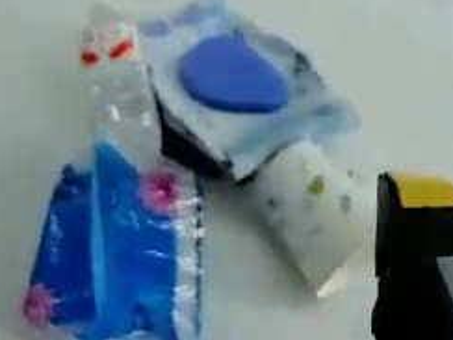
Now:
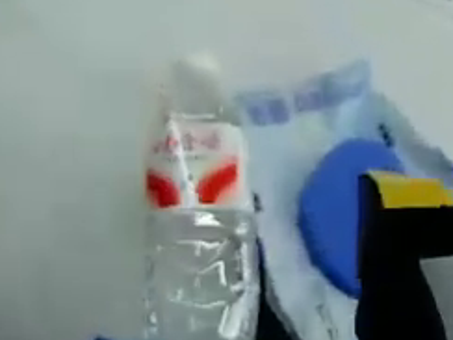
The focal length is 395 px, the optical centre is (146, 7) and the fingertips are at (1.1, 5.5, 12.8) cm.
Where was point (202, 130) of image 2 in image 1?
[110, 26]
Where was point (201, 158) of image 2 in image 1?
[110, 40]
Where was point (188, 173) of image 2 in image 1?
[104, 47]
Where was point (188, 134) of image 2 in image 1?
[101, 30]
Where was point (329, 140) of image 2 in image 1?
[198, 38]
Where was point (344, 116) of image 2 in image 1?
[207, 26]
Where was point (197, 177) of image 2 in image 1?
[108, 47]
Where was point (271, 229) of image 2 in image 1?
[162, 83]
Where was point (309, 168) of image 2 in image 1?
[184, 52]
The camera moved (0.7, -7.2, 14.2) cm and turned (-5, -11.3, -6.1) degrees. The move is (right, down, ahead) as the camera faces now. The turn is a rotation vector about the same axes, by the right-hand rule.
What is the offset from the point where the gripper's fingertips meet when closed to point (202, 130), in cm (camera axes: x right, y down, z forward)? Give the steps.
In image 1: (110, 26)
Lens distortion: small
Without the rotation = (110, 26) rotated by (5, 11.3, 6.1) degrees = (188, -8)
Parallax in y = -8 − 130 = -138 px
Pixels from centre = -8 − 7 = -15 px
Depth = (focal length × move down − pixels from centre × move ahead) / parallax = (395 × (-7.2) − (-15) × 14.2) / (-138) = (-2844 − (-213)) / (-138) = -2631 / (-138) = 19.1 cm
Right of the camera ≈ 2.8 cm
Down from the camera ≈ 6.2 cm
Offset = (right, down, depth) − fingertips = (2.8, 6.2, 19.1) − (1.1, 5.5, 12.8) = (1.7, 0.7, 6.3) cm
Between the fingers? no
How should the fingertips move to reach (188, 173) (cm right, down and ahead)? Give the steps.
In image 1: (104, 47)
Lens distortion: too large to triangulate
Depth by eye ≈ 16.9 cm
Right of the camera ≈ 1.9 cm
Down from the camera ≈ 7.6 cm
Offset = (right, down, depth) − fingertips = (1.9, 7.6, 16.9) − (1.1, 5.5, 12.8) = (0.8, 2.1, 4.1) cm
Between the fingers? no
